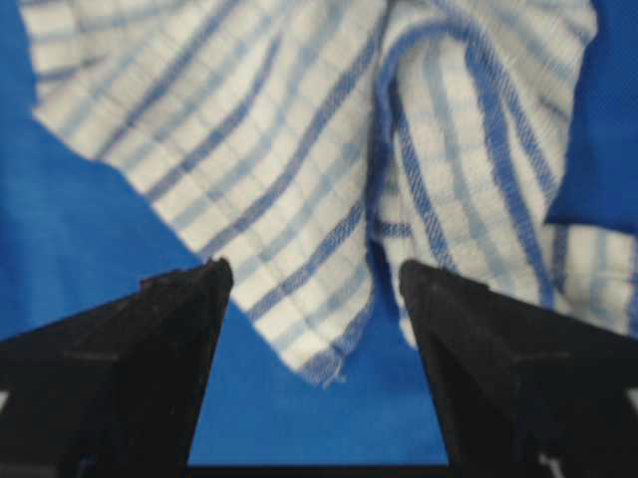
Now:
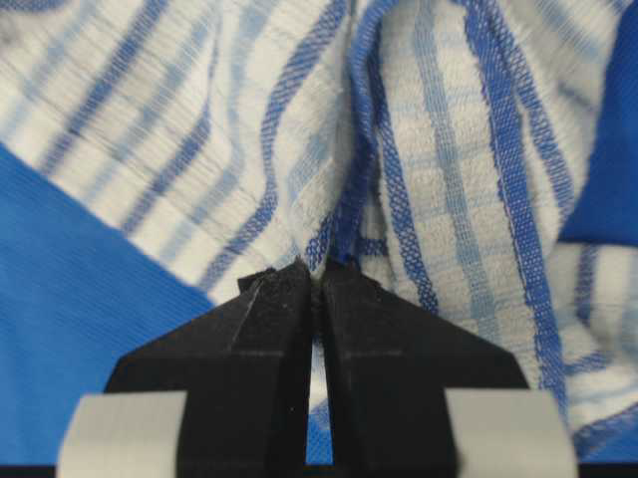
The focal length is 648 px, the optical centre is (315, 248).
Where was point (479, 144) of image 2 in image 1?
[477, 143]
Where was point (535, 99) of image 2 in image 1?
[520, 110]
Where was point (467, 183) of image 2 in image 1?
[468, 174]
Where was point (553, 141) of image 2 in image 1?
[535, 142]
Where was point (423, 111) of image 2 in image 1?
[433, 118]
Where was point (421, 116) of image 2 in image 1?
[432, 122]
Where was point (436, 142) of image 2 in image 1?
[444, 142]
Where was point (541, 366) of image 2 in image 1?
hidden
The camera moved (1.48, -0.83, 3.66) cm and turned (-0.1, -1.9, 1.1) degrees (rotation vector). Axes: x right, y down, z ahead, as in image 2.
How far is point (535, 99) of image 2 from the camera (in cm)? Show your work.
In image 1: (520, 110)
Lens distortion: small
Corrected for the turn = (520, 110) rotated by (0.1, 1.9, -1.1) degrees = (541, 103)
Shift in x = 541 - 535 = 6 px, too small to triangulate
Depth by eye ≈ 16.6 cm
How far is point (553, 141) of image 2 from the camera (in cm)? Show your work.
In image 1: (535, 142)
Lens distortion: small
Corrected for the turn = (535, 142) rotated by (0.1, 1.9, -1.1) degrees = (557, 135)
Shift in y = 135 - 141 = -6 px, too small to triangulate
Depth by eye ≈ 16.7 cm
